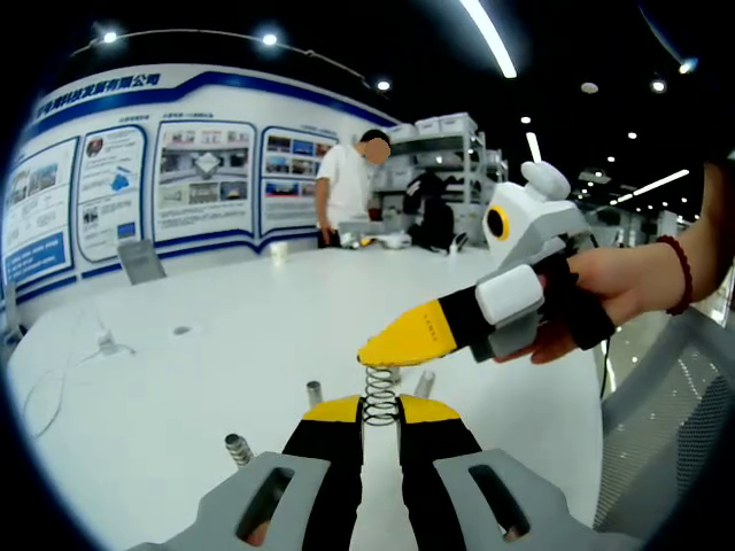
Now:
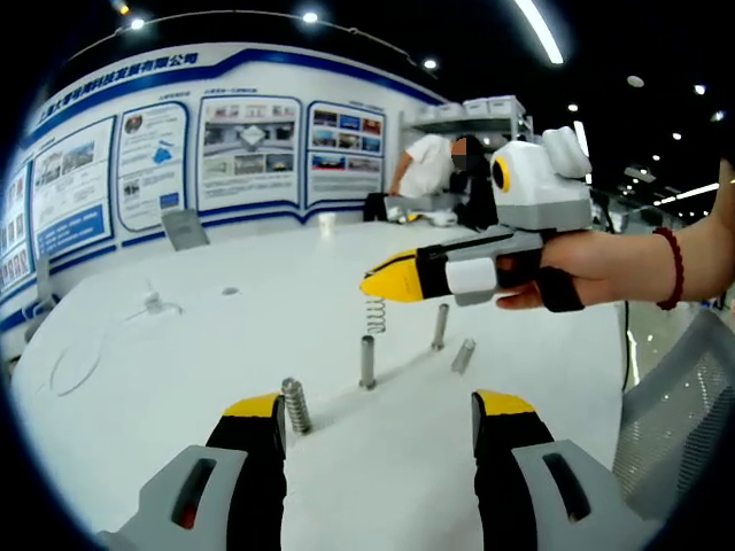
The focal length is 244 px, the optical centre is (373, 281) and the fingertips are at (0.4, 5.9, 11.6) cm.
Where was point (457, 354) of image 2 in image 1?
[416, 386]
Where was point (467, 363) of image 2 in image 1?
[428, 394]
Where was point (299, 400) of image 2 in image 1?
[246, 454]
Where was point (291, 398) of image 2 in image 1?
[237, 455]
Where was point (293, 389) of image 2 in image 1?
[238, 446]
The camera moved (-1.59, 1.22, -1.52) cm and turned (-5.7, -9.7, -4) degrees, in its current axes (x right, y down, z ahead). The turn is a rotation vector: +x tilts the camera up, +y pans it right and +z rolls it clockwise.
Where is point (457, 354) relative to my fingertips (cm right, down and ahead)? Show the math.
In image 1: (416, 386)
Lens distortion: too large to triangulate
Depth ≈ 26.5 cm
Right of the camera ≈ 9.8 cm
Down from the camera ≈ 8.6 cm
Offset = (right, down, depth) − fingertips = (9.8, 8.6, 26.5) − (0.4, 5.9, 11.6) = (9.4, 2.7, 14.9) cm
Between the fingers? no
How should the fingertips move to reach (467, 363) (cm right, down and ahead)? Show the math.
In image 1: (428, 394)
Lens distortion: too large to triangulate
Depth ≈ 25.6 cm
Right of the camera ≈ 10.8 cm
Down from the camera ≈ 9.5 cm
Offset = (right, down, depth) − fingertips = (10.8, 9.5, 25.6) − (0.4, 5.9, 11.6) = (10.4, 3.6, 14.0) cm
Between the fingers? no
